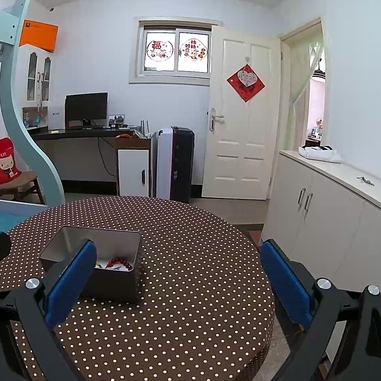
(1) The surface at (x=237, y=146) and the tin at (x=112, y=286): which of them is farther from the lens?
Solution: The surface at (x=237, y=146).
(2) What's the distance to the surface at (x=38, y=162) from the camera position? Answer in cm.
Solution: 73.5 cm.
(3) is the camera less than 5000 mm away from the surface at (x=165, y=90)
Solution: Yes.
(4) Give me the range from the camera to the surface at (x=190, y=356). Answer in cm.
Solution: 18.4 cm.
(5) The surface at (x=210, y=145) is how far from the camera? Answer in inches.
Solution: 86.3 in.
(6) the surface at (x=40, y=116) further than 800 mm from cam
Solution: Yes.
